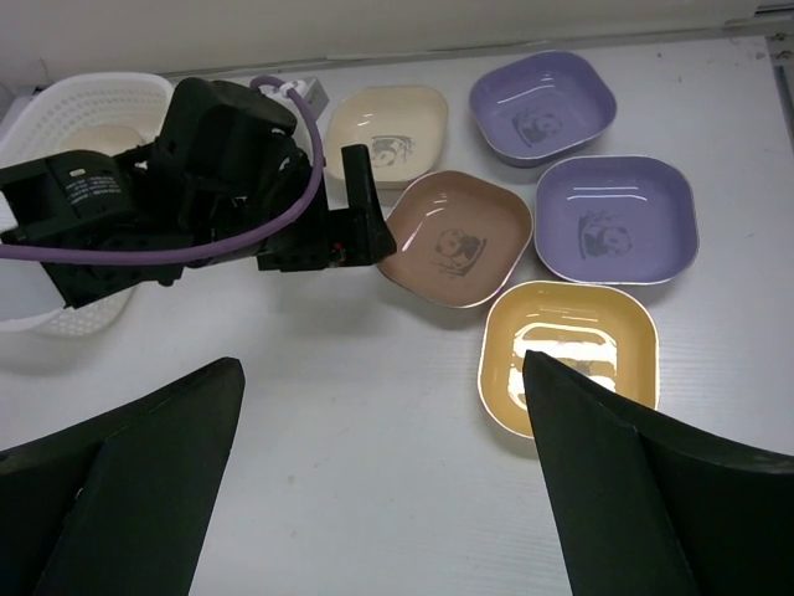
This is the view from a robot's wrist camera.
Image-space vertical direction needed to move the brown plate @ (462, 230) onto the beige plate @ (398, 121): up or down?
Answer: Up
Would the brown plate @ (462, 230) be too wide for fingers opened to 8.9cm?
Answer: Yes
